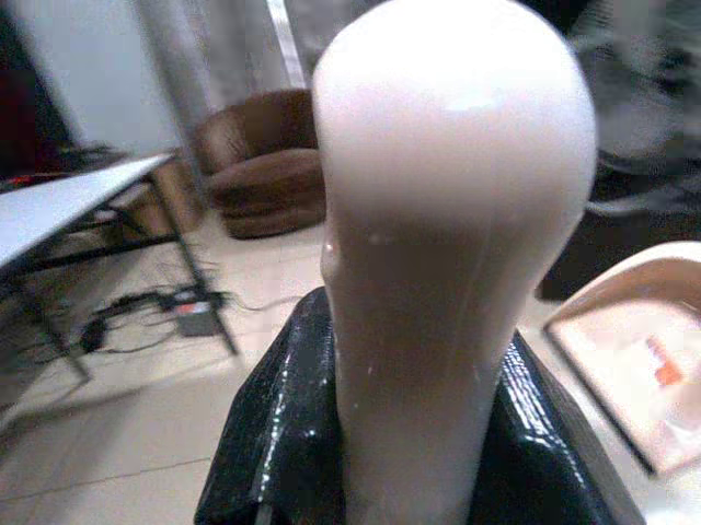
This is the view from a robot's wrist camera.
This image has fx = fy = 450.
In this image, the depth of the spot at (x=639, y=71) is roughly 92.6 cm.
Of the pair the spot at (x=420, y=172) and the spot at (x=606, y=33), the one farther out is the spot at (x=606, y=33).
Measured from the camera, the spot at (x=356, y=468) is 6.3 cm away.
